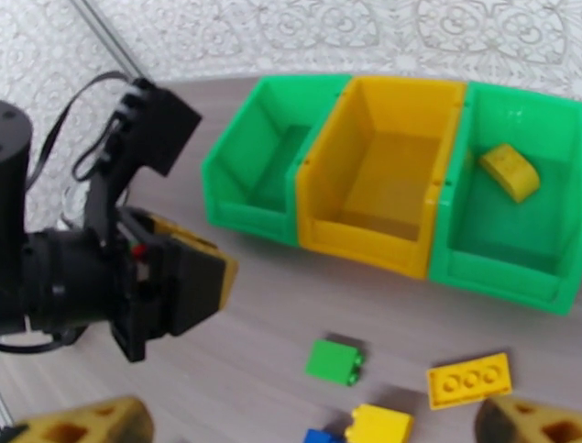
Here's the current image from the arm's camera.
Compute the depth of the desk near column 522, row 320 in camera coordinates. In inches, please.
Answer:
about 10.2 inches
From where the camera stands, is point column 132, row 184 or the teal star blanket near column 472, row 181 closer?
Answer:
teal star blanket not found
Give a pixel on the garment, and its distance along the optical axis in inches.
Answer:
not visible
